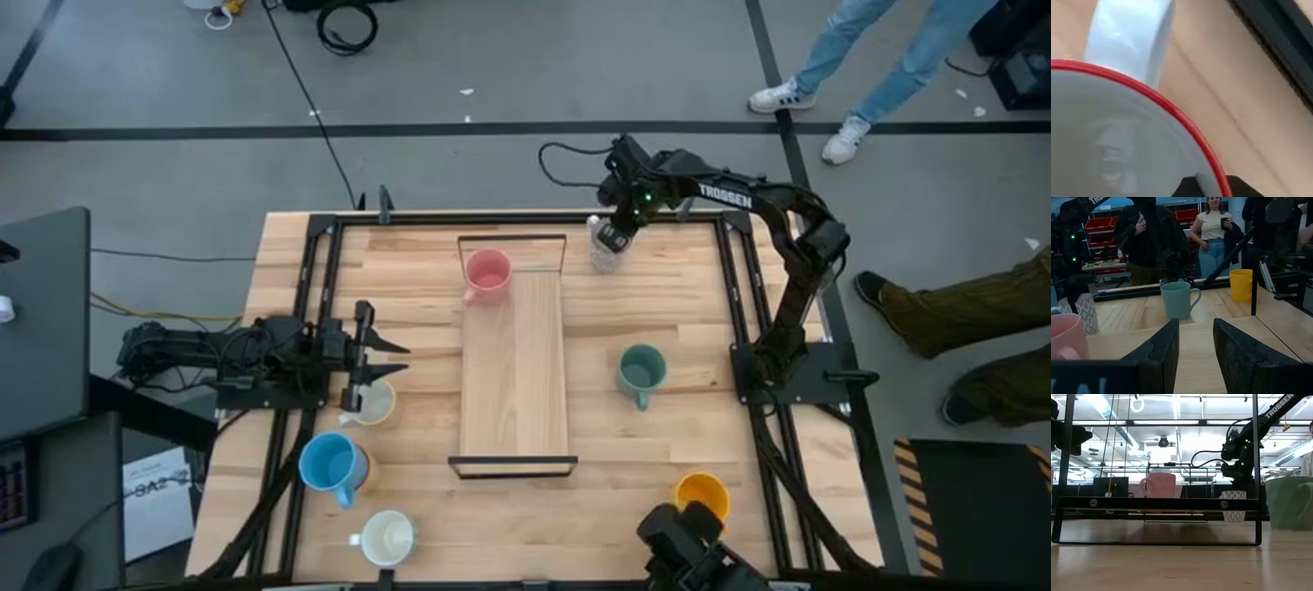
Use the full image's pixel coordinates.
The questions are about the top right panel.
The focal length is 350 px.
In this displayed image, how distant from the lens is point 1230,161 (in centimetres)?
18.5

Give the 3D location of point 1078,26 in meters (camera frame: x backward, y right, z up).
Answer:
(-0.184, -0.053, 0.036)

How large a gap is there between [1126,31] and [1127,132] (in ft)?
0.120

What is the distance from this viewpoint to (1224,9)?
187 mm

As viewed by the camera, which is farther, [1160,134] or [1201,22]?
[1201,22]

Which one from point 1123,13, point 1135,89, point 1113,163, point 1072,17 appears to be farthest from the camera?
point 1072,17

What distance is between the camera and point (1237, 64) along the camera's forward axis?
0.612 ft

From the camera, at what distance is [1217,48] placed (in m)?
0.186

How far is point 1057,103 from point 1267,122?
115 mm

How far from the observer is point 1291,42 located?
0.175 metres

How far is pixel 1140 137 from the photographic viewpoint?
124mm

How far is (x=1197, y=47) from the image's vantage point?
18.6 cm

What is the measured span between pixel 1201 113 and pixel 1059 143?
8.4 cm

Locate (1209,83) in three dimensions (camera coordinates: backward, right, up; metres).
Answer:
(-0.186, 0.014, 0.008)

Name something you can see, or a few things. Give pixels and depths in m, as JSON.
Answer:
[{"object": "handle", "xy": [1127, 24], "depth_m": 0.107}]

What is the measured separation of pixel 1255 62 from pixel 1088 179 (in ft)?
0.345

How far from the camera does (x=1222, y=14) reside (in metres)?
0.187

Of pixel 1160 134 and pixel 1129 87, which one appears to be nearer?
pixel 1129 87
